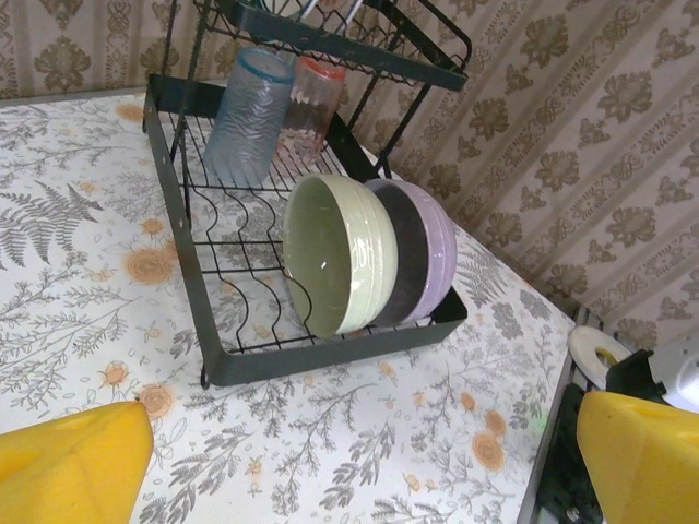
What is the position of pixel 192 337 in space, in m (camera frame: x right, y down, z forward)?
(-0.148, 0.070, 0.392)

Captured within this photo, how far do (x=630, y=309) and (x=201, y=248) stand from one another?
684 millimetres

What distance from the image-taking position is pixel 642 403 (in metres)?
0.085

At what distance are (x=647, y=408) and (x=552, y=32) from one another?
0.689 metres

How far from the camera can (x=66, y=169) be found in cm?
45.8

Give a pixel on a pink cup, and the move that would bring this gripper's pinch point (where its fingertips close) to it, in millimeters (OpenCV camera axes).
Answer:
[311,104], offset (-56, -240, 456)

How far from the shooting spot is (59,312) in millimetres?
355

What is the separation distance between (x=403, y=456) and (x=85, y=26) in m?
0.628

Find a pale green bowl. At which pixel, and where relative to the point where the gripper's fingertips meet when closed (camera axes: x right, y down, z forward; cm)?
(339, 257), offset (-1.6, -4.0, 34.4)

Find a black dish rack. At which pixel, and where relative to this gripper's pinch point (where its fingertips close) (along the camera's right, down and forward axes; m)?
(329, 349), offset (-0.023, 0.042, 0.281)

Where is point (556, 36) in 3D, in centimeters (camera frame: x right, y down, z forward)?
(29.7, -33.0, 61.5)

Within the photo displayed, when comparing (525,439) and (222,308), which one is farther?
(525,439)

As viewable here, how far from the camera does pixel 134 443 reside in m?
0.089

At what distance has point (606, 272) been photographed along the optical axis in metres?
0.705

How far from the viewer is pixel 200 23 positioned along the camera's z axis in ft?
1.152

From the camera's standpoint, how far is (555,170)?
2.253 feet

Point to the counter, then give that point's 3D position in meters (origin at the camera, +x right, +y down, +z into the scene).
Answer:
(66, 306), at (-0.246, 0.037, 0.361)

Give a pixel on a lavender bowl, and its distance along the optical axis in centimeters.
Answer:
[431,246], 38.2 centimeters

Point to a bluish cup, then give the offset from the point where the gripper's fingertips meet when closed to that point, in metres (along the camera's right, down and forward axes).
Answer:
[246, 120], offset (-0.121, -0.193, 0.380)

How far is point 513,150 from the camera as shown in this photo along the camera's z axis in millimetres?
709

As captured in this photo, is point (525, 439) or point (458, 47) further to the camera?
point (458, 47)

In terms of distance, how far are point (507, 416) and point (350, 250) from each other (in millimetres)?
311

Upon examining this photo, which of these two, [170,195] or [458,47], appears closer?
[170,195]
